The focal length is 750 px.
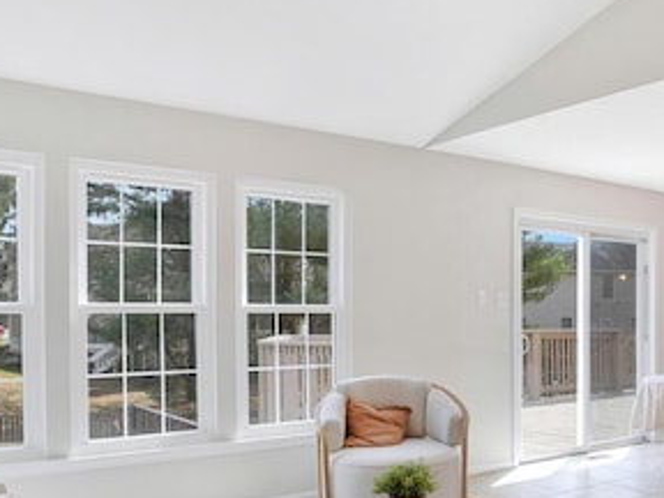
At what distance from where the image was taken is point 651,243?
7.02 metres

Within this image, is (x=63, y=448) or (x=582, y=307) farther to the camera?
(x=582, y=307)

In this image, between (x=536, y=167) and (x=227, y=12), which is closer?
(x=227, y=12)

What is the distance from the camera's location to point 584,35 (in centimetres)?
424

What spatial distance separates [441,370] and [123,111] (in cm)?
271

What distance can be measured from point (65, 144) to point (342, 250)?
1.76 m

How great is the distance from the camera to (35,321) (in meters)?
4.31

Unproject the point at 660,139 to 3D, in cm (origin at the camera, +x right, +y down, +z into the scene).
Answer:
(224, -75, 493)

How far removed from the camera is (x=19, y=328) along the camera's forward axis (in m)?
4.32

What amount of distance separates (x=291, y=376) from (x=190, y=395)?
68 cm

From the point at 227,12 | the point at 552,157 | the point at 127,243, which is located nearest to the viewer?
the point at 227,12

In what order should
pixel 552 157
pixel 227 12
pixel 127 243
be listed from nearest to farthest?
pixel 227 12, pixel 127 243, pixel 552 157

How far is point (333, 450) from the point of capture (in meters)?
4.21

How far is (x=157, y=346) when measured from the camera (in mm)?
4645

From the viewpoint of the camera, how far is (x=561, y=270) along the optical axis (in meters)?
6.44

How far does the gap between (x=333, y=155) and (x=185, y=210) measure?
3.45ft

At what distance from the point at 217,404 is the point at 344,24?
235cm

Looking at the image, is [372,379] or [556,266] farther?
[556,266]

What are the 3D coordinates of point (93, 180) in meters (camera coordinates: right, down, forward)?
(-1.32, -0.36, 4.57)

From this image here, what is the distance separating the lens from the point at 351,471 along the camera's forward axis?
4024mm

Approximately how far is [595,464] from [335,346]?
2.50 metres

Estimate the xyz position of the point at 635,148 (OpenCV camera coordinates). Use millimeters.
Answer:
(2181, -723, 5219)

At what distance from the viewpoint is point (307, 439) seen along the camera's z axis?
4923mm
